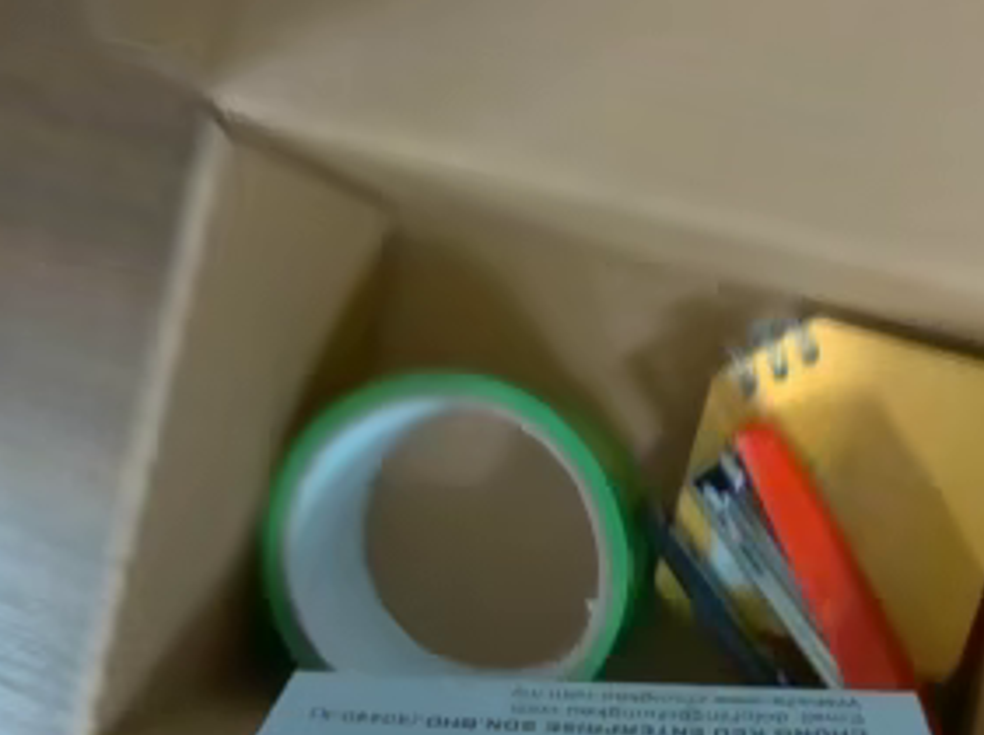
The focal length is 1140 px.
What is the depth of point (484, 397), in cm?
26.5
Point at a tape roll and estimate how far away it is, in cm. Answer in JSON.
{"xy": [344, 635], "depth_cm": 28.8}
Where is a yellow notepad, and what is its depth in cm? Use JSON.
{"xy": [905, 414], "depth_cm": 28.1}
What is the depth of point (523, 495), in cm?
31.4
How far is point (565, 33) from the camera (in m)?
0.207
